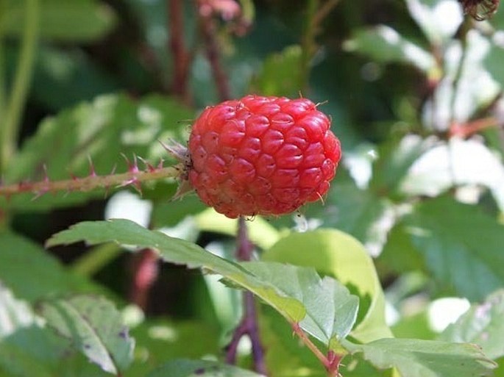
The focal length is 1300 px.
From where the picture was taken, the ripe raspberry is about 17 centimetres away.
